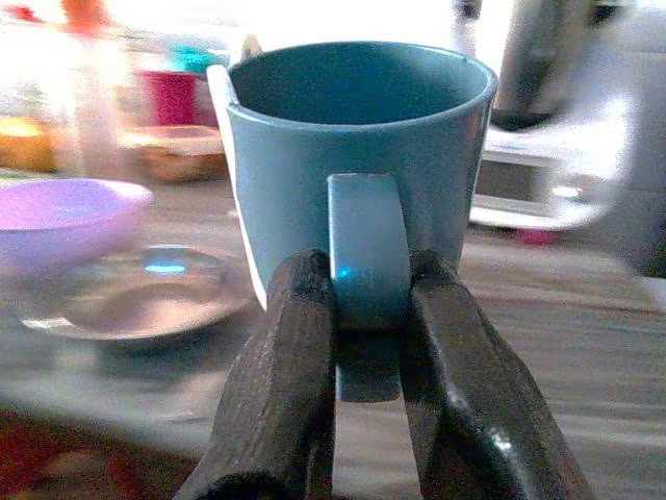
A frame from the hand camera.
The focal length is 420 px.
[INFO] the surface at <191, 317> vs the surface at <430, 366> farther: surface at <191, 317>
[INFO] spatial distance the surface at <430, 366> to the surface at <454, 124> (metres): 0.06
[INFO] viewer distance to the surface at <277, 374> (metres): 0.06
[INFO] nearer the camera, the surface at <454, 124> or the surface at <203, 169>: surface at <454, 124>
[INFO] the surface at <73, 314> z distance from camera (metres): 0.30
[INFO] Euclidean the surface at <203, 169>–the surface at <111, 334> (metres): 0.40
